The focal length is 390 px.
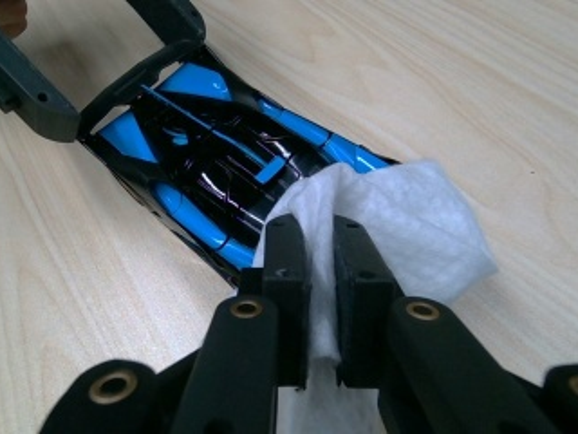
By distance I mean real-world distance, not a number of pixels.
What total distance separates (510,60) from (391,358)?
17.3 cm

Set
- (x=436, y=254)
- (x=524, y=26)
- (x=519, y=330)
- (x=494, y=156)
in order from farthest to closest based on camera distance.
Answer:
(x=524, y=26), (x=494, y=156), (x=519, y=330), (x=436, y=254)

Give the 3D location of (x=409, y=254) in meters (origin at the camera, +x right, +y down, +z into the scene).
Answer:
(0.031, 0.010, 0.102)

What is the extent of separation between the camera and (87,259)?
0.157 meters

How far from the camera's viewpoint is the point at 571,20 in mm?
194

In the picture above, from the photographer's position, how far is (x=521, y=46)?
0.190 meters

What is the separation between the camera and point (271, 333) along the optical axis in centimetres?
6.1

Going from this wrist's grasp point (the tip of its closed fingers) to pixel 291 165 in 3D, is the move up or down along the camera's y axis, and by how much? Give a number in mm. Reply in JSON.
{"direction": "up", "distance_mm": 25}

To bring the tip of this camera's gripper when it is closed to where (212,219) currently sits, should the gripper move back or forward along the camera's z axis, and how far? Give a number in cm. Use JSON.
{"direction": "forward", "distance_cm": 1.9}

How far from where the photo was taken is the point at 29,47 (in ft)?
0.798

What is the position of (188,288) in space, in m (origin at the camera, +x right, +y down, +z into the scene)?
(-0.038, 0.027, 0.146)

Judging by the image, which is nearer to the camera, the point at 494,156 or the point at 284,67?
the point at 494,156

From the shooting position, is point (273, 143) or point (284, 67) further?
point (284, 67)

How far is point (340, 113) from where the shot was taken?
182 millimetres

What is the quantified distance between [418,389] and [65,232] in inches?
6.30

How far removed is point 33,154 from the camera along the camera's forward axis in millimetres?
193

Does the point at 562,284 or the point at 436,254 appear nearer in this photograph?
the point at 436,254

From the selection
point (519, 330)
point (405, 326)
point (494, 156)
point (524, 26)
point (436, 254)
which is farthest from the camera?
point (524, 26)

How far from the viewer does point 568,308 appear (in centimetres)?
12.7

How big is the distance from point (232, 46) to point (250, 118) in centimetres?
9.0

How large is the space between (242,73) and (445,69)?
0.326 feet

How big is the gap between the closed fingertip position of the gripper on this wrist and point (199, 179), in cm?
4.9

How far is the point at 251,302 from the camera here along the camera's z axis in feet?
0.224

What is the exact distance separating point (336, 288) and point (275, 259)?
16mm

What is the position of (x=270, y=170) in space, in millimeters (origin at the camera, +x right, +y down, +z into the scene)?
(-7, -16, 140)

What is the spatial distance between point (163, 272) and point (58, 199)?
6.9 centimetres

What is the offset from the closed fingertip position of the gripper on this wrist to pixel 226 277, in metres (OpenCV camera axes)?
(-0.025, 0.014, 0.017)
